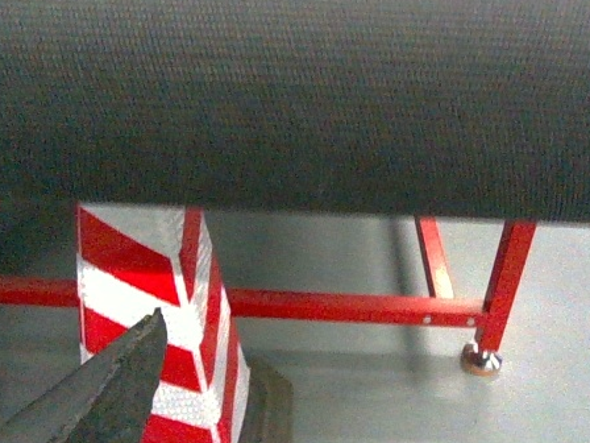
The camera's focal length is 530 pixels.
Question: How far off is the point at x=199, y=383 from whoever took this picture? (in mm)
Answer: It's 683 mm away.

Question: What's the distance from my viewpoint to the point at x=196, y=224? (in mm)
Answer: I'd estimate 676 mm.

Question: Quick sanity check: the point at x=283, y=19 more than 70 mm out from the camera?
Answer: yes

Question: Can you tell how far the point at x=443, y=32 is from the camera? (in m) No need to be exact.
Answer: About 0.13 m from the camera.

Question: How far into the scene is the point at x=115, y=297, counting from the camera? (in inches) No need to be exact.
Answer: The point at x=115, y=297 sits about 25 in away.

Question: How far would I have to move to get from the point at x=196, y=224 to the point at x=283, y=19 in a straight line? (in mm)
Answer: It comes to 558 mm.

